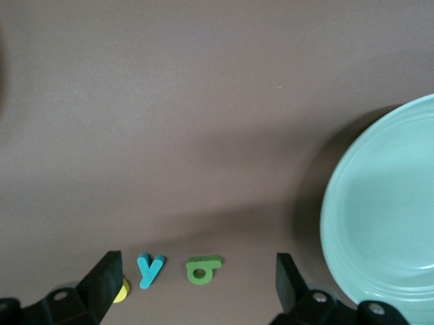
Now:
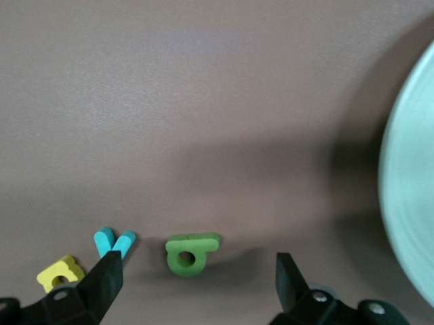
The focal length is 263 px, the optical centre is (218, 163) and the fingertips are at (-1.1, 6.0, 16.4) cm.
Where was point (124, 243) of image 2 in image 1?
[157, 264]
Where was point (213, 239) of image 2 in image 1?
[217, 260]
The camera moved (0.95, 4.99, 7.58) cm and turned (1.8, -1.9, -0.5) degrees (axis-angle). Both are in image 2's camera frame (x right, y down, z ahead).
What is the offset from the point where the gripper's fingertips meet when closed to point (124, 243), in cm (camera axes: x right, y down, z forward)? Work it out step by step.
Same point in image 1: (157, 264)
Lens distortion: small
Without the rotation = (157, 264) rotated by (-1.8, 1.9, 0.5) degrees = (164, 272)
Parallax in x = 164 - 124 = 40 px
Pixels from centre = 164 - 218 = -54 px
Depth = (focal length * move right - pixels from centre * move ahead) / parallax = (263 * 0.95 - (-54) * 7.58) / 40 = (249.85 - (-409.32)) / 40 = 659.17 / 40 = 16.5 cm
Right of the camera = (x - centre x) * depth / focal length = (124 - 218) * 16.5 / 263 = -5.9 cm
Down from the camera = (y - centre y) * depth / focal length = (243 - 163) * 16.5 / 263 = 5.0 cm
From the fingertips = (right, down, depth) - fingertips = (-5.9, 5.0, 16.5) - (-1.1, 6.0, 16.4) = (-4.8, -1.0, 0.1) cm
Between the fingers? maybe
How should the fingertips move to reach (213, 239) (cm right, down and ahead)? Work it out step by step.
Same point in image 1: (217, 260)
Lens distortion: small
Without the rotation = (217, 260) rotated by (-1.8, 1.9, 0.5) degrees = (225, 270)
Parallax in y = 270 - 239 = 31 px
Pixels from centre = 270 - 163 = 107 px
Depth = (focal length * move down - pixels from centre * move ahead) / parallax = (263 * 4.99 - 107 * 7.58) / 31 = (1312.37 - 811.06) / 31 = 501.31 / 31 = 16.2 cm
Right of the camera = (x - centre x) * depth / focal length = (213 - 218) * 16.2 / 263 = -0.3 cm
Down from the camera = (y - centre y) * depth / focal length = (239 - 163) * 16.2 / 263 = 4.7 cm
From the fingertips = (right, down, depth) - fingertips = (-0.3, 4.7, 16.2) - (-1.1, 6.0, 16.4) = (0.8, -1.3, -0.2) cm
Between the fingers? maybe
